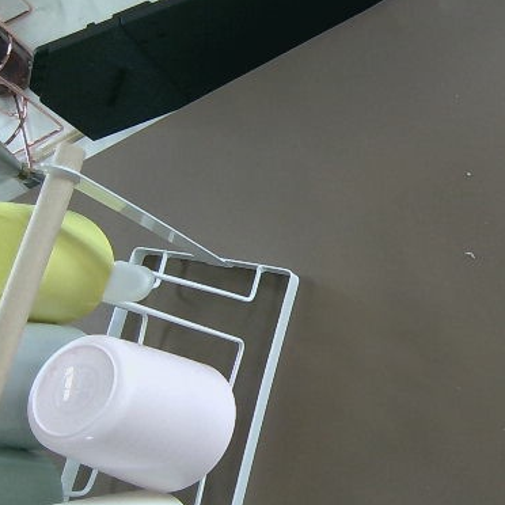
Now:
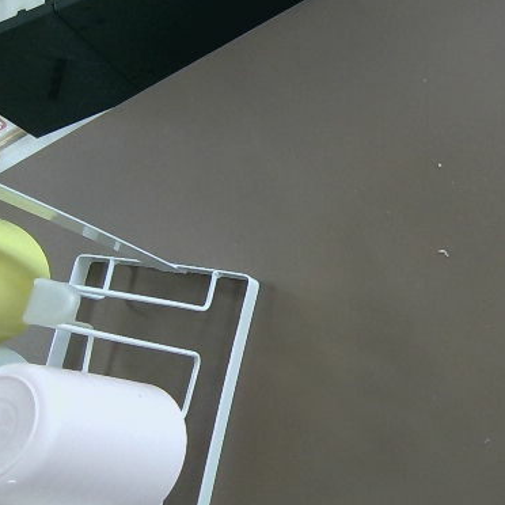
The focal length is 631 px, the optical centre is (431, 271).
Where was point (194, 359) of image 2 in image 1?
[239, 344]
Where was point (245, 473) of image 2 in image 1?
[281, 451]
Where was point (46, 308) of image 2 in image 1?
[124, 287]
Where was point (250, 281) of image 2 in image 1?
[291, 276]
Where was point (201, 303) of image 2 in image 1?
[246, 294]
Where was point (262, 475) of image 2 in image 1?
[298, 454]
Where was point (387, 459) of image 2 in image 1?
[413, 443]
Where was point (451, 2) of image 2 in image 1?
[483, 24]
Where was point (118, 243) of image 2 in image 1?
[173, 234]
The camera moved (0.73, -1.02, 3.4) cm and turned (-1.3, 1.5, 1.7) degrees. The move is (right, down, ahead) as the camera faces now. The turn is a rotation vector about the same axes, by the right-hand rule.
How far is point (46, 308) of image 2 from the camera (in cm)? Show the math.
Same point in image 1: (124, 287)
Lens distortion: small
Corrected for the turn = (124, 287) rotated by (1.3, -1.5, -1.7) degrees = (104, 282)
Parallax in x = 104 - 46 = 58 px
Pixels from centre = 104 - 431 = -327 px
Depth = (focal length × move right - pixels from centre × move ahead) / parallax = (631 × 0.73 - (-327) × 3.4) / 58 = (460.63 - (-1111.8)) / 58 = 1572.43 / 58 = 27.1 cm
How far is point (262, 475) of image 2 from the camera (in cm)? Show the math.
Same point in image 1: (298, 454)
Lens distortion: small
Corrected for the turn = (298, 454) rotated by (1.3, -1.5, -1.7) degrees = (287, 444)
Parallax in y = 444 - 475 = -31 px
Pixels from centre = 444 - 271 = 173 px
Depth = (focal length × move down - pixels from centre × move ahead) / parallax = (631 × (-1.02) - 173 × 3.4) / (-31) = (-643.62 - 588.2) / (-31) = -1231.82 / (-31) = 39.7 cm
